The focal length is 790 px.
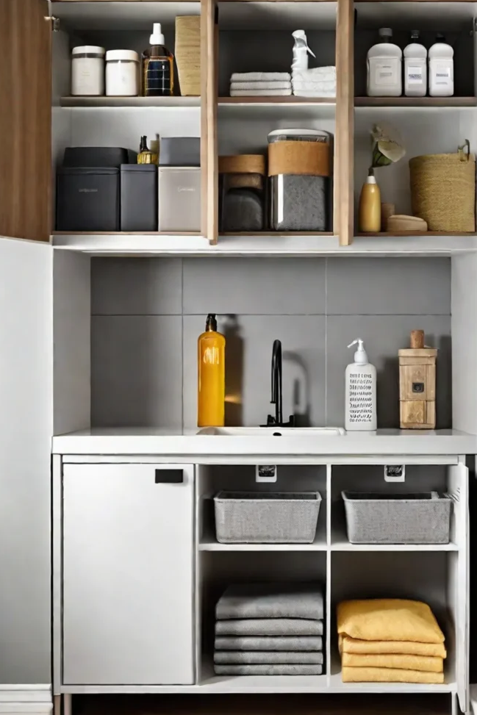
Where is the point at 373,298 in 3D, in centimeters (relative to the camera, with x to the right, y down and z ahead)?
(48, -21, 283)

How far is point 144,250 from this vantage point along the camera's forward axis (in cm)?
248

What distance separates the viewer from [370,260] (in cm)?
282

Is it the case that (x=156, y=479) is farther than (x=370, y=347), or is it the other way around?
(x=370, y=347)

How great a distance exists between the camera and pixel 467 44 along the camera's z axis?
8.37ft

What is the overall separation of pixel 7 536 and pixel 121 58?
153 cm

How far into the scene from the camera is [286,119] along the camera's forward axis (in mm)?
2628

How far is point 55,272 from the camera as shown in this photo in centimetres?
245

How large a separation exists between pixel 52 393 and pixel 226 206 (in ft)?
2.63

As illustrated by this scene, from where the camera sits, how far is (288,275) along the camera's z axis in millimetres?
2831

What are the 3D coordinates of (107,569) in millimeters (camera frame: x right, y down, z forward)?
(-398, 647, 2393)

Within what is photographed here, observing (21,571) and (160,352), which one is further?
(160,352)

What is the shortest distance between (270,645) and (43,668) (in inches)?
27.5

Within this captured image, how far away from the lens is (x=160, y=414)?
283 centimetres

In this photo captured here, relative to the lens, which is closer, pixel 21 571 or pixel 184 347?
pixel 21 571

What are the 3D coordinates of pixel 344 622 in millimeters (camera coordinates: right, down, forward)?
(335, 839, 2485)

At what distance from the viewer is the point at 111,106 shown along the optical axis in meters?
2.53

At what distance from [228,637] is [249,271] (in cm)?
125

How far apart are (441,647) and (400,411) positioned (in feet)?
2.54

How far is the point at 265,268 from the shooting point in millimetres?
2835

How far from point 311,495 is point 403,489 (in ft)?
1.21
